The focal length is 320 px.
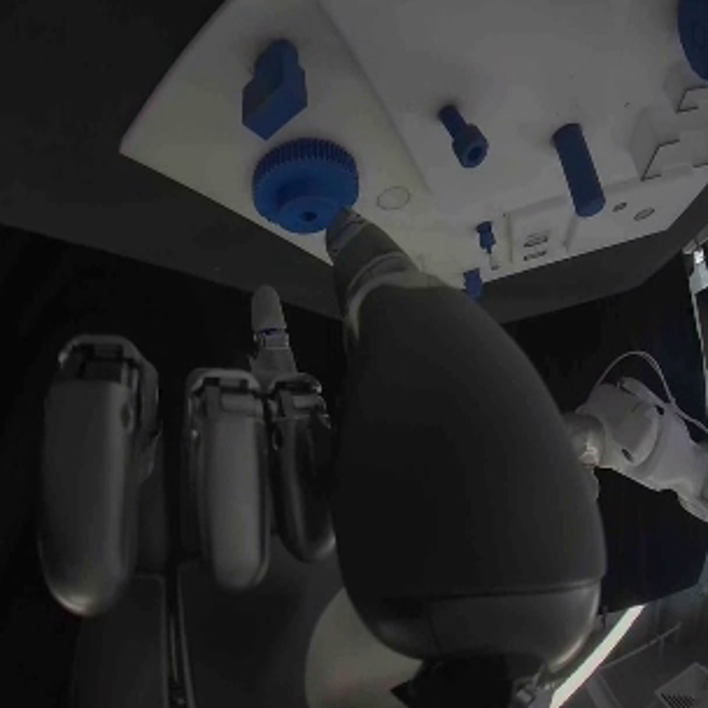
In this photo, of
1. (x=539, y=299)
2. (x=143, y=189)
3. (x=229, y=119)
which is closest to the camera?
(x=229, y=119)

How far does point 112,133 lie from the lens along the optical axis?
0.109m

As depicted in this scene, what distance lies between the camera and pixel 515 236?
259mm

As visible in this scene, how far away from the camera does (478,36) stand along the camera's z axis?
8.4cm

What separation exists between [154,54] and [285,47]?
0.179 feet

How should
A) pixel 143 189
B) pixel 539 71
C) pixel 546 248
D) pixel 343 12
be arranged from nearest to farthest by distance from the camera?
pixel 343 12, pixel 539 71, pixel 143 189, pixel 546 248

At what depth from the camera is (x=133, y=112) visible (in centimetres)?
10.5

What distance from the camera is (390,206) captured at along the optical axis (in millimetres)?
210

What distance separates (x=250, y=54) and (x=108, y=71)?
2.46 inches

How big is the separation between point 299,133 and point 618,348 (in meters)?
1.533

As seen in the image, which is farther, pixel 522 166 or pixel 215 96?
pixel 522 166

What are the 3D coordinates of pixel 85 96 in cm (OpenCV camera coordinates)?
(-11.7, -9.0, 8.6)

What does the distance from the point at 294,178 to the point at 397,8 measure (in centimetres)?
8.8

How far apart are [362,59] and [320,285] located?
25.2 centimetres

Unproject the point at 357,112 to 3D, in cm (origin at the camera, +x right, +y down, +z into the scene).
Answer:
(0.3, -9.1, 13.1)

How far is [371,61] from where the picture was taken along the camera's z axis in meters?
0.093

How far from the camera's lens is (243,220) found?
20.5 cm

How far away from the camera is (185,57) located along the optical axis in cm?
8.8

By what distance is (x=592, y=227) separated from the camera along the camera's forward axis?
0.825 feet

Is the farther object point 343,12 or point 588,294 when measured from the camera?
point 588,294

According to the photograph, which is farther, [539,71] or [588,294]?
[588,294]

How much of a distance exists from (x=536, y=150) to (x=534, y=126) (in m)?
0.020

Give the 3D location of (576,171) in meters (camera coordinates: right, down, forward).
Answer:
(0.112, -0.072, 0.124)
